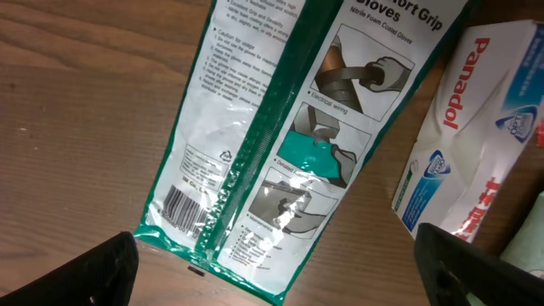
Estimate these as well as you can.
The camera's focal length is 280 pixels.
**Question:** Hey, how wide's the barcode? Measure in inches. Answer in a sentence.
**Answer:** I'd put it at 1.4 inches.

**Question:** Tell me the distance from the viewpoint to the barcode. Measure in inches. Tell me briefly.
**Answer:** About 8.3 inches from the camera.

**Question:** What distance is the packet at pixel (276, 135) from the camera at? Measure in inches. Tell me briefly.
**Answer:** 7.0 inches or so.

